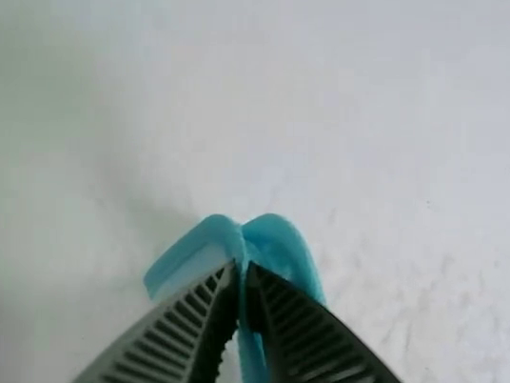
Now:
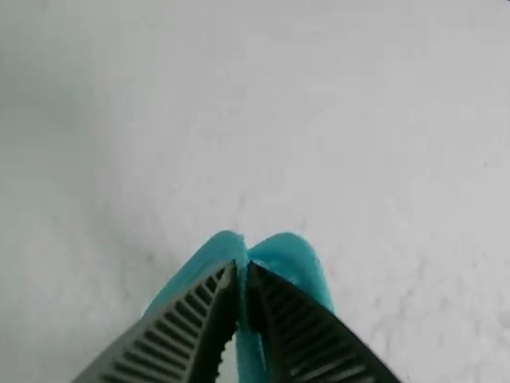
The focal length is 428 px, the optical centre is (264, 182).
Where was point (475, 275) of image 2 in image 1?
[496, 274]
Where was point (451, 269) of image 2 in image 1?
[472, 266]
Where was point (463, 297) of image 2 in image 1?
[483, 295]
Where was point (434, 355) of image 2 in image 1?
[452, 350]
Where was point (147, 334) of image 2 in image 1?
on the gripper
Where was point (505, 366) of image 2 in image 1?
out of view
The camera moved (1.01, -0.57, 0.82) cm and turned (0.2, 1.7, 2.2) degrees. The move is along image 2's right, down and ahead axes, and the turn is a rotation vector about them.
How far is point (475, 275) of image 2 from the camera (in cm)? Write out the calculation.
Match in image 1: (496, 274)
Lens distortion: small
With the camera's turn undone = (496, 274) rotated by (-0.2, -1.7, -2.2) degrees = (483, 266)
Shift in y = 266 - 275 = -9 px, too small to triangulate
Depth by eye: about 31.5 cm
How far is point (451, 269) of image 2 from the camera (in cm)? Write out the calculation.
Match in image 1: (472, 266)
Lens distortion: small
With the camera's turn undone = (472, 266) rotated by (-0.2, -1.7, -2.2) degrees = (460, 259)
Shift in y = 259 - 269 = -10 px
Pixels from centre = 259 - 182 = 77 px
Depth = (focal length * move down - pixels from centre * move ahead) / shift = (428 * (-0.57) - 77 * 0.82) / (-10) = (-243.96 - 63.14) / (-10) = -307.1 / (-10) = 30.7 cm
